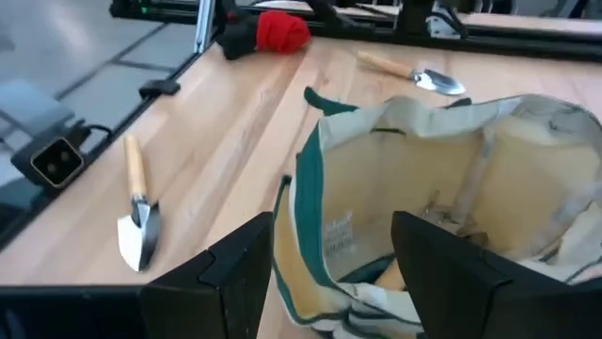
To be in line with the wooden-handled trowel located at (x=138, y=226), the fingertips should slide 0.172 m to the left.
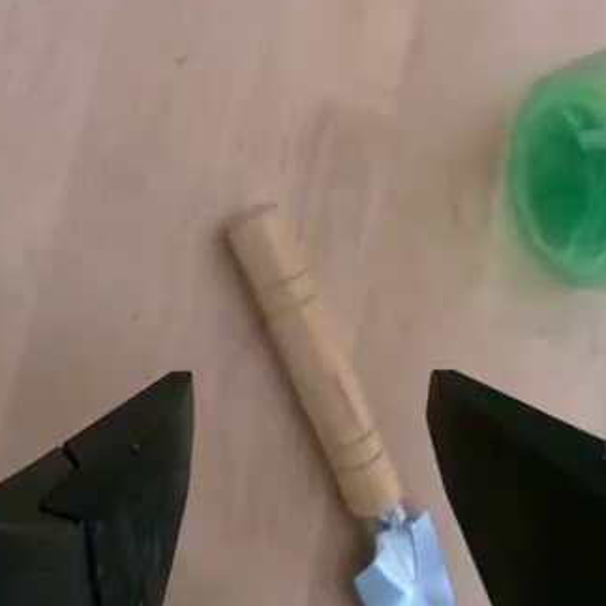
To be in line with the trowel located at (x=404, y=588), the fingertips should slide 0.035 m to the right.
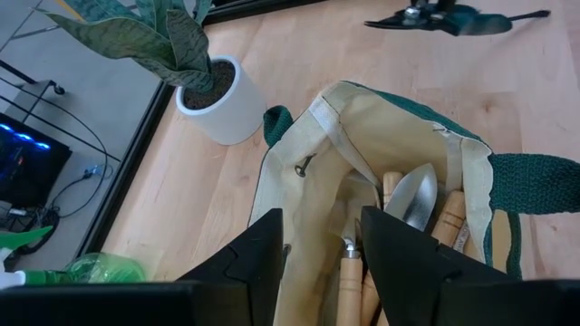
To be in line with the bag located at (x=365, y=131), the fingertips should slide 0.045 m to the right.
